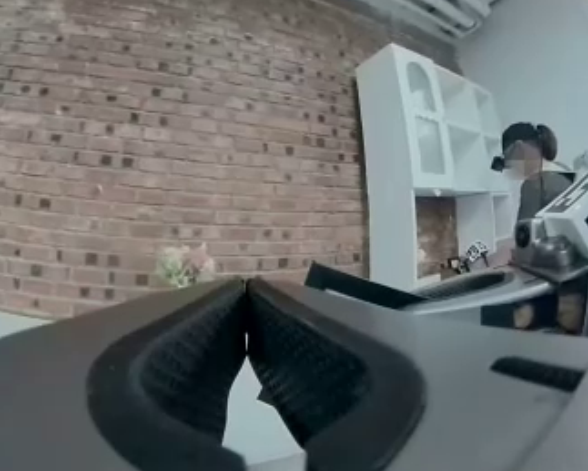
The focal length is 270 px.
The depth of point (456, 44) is 2.043 m.
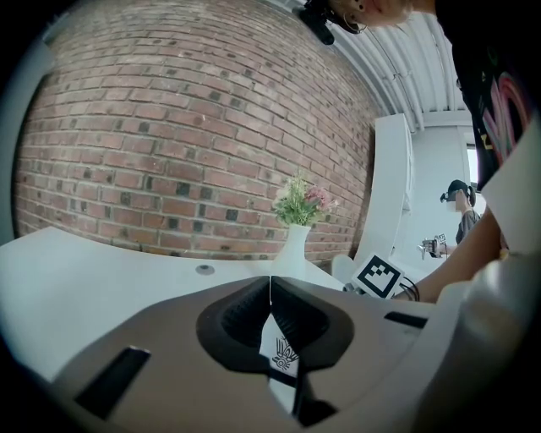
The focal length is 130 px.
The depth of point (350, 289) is 0.189 m.
